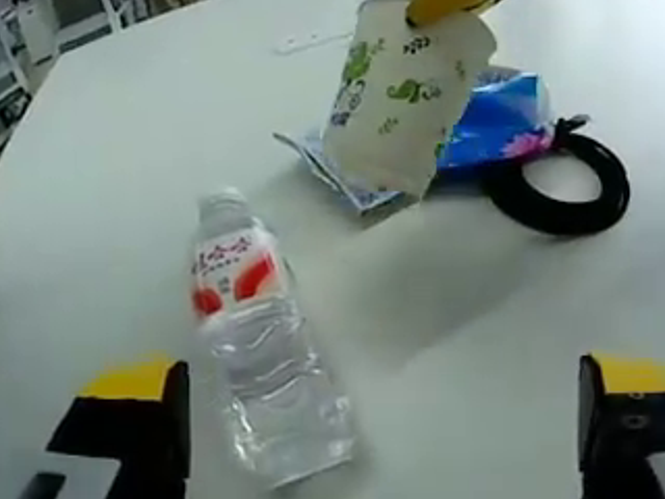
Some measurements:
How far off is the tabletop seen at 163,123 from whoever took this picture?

About 45.7cm

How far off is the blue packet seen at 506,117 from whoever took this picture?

About 28.7cm

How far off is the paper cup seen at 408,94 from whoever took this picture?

About 17.6cm

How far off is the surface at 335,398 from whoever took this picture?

About 17.8cm

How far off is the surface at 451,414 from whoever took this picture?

About 18.9cm

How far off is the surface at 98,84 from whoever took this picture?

About 62.7cm

